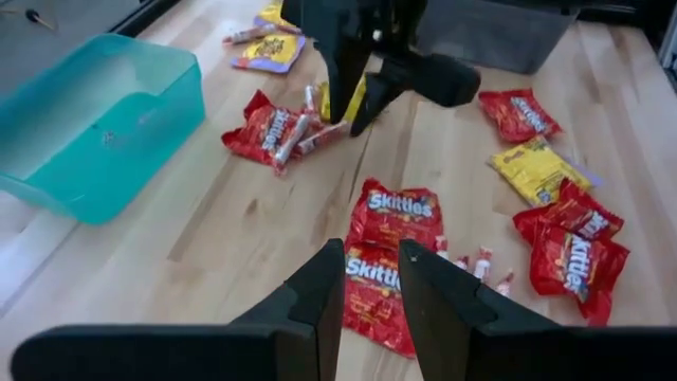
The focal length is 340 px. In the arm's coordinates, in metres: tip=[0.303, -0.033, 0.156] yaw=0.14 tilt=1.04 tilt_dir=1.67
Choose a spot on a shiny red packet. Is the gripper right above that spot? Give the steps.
Shiny red packet: at (396, 216)
Spot straight below the gripper: (342, 370)
Gap right in the picture ≈ 0.045 m
Gap up in the picture ≈ 0.118 m
Picture right, in the arm's axes = (cos(yaw), sin(yaw)) = (cos(0.14), sin(0.14)) = (0.990, 0.140)
Picture up, in the arm's axes = (-sin(yaw), cos(yaw)) = (-0.140, 0.990)
Move = gap right * picture right + gap up * picture up = 0.045 * (0.990, 0.140) + 0.118 * (-0.140, 0.990) = (0.028, 0.123) m
Goal = tip + move = (0.303, -0.033) + (0.028, 0.123) = (0.331, 0.090) m
Length of the move = sqrt(0.028^2 + 0.123^2) = 0.126 m
Lined up (within 0.02 m)? 0.126 >= 0.02, so no
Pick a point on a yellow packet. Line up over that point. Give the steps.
Yellow packet: at (530, 164)
Spot straight below the gripper: (342, 370)
Gap right in the picture ≈ 0.182 m
Gap up in the picture ≈ 0.179 m
Picture right, in the arm's axes = (cos(yaw), sin(yaw)) = (cos(0.14), sin(0.14)) = (0.990, 0.140)
Picture up, in the arm's axes = (-sin(yaw), cos(yaw)) = (-0.140, 0.990)
Move = gap right * picture right + gap up * picture up = 0.182 * (0.990, 0.140) + 0.179 * (-0.140, 0.990) = (0.155, 0.203) m
Goal = tip + move = (0.303, -0.033) + (0.155, 0.203) = (0.458, 0.170) m
Length of the move = sqrt(0.155^2 + 0.203^2) = 0.255 m
Lined up already (within 0.02 m)? 0.255 >= 0.02, so no
